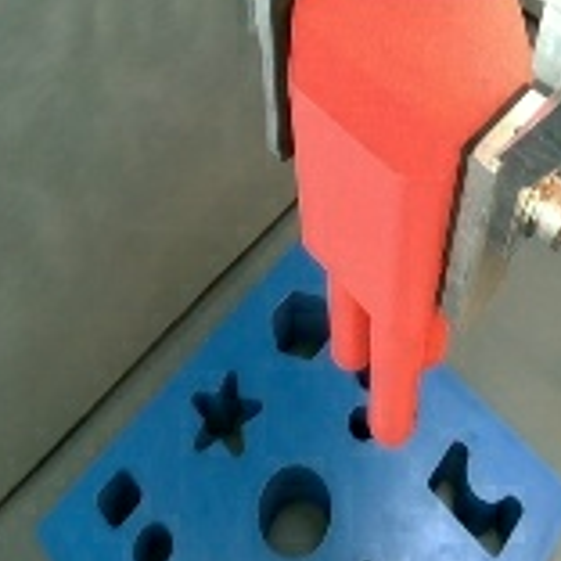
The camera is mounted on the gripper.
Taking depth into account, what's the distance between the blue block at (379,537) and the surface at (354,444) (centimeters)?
4.6 centimeters
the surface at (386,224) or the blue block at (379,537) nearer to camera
the surface at (386,224)
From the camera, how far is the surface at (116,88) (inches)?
14.8 inches
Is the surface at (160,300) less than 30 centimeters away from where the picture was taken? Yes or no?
no
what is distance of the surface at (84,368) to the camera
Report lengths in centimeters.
41.9 centimeters
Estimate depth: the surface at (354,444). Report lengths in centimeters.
34.7 centimeters
